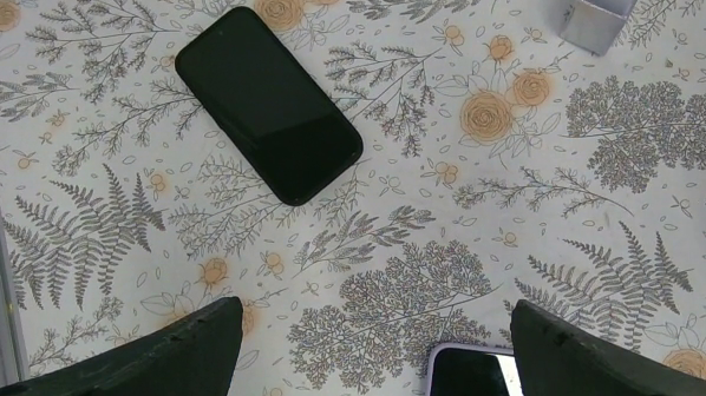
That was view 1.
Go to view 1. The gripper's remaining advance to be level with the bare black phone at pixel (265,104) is 22.0 cm.
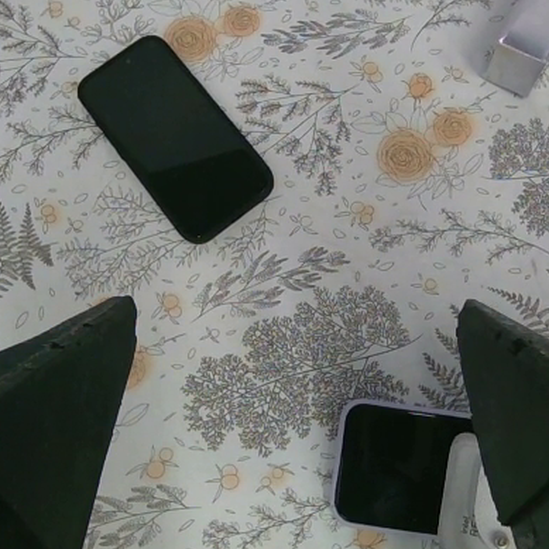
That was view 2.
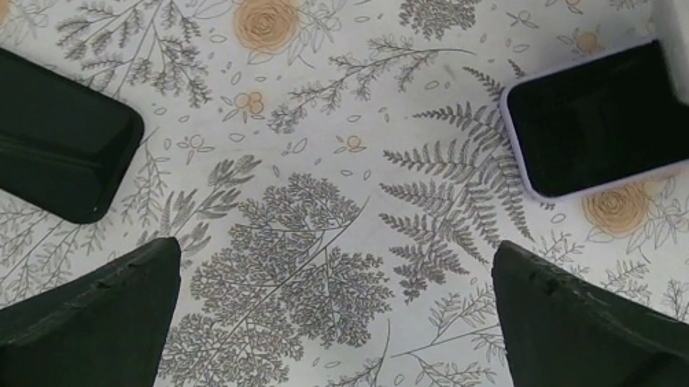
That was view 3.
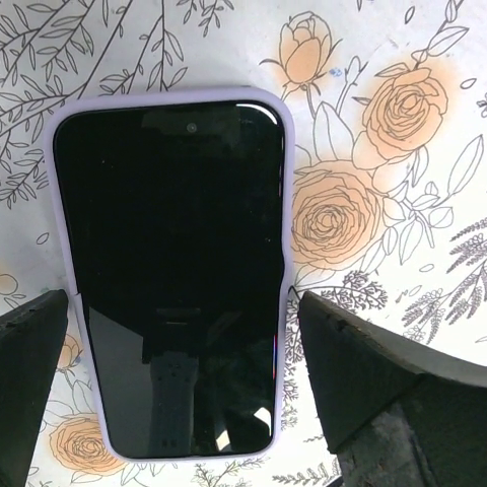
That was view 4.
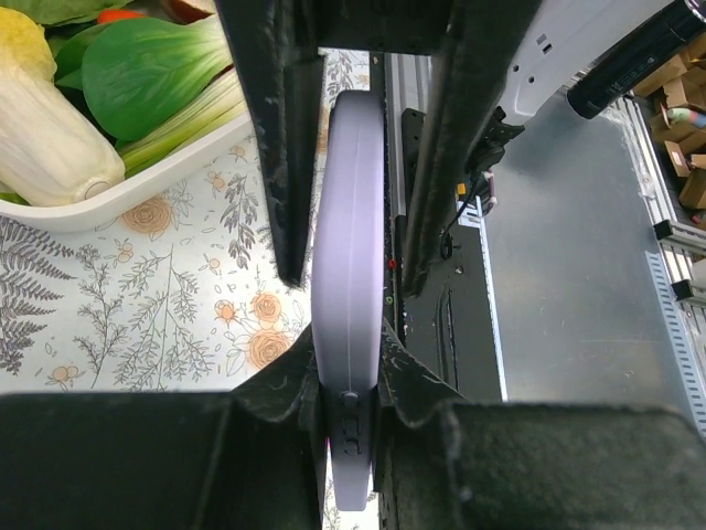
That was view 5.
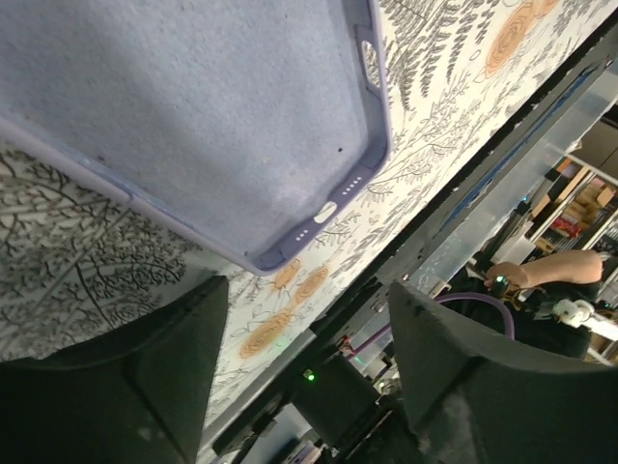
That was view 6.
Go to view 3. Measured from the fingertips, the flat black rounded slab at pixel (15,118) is 25.9 cm away.
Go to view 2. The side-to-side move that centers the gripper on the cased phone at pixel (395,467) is 6.1 cm right.
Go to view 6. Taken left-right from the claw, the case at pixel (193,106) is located 2.6 cm left.
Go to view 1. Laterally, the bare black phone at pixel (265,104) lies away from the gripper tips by 8.4 cm left.
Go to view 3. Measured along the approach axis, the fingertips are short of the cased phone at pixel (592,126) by 14.4 cm.
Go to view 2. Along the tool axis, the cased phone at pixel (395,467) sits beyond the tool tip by 3.0 cm.
